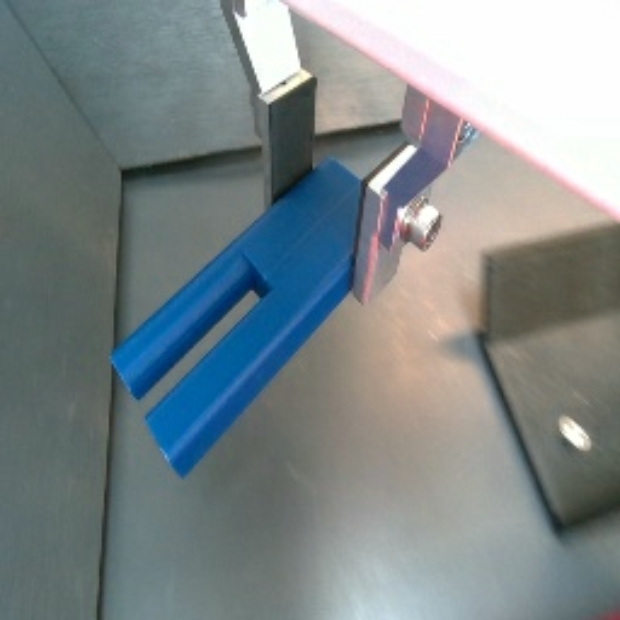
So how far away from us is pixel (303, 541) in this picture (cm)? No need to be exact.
Roughly 18 cm.
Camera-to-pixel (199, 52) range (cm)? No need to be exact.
Roughly 26 cm.
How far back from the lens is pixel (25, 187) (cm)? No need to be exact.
Roughly 20 cm.
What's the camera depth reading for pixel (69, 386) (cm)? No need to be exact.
Roughly 18 cm.
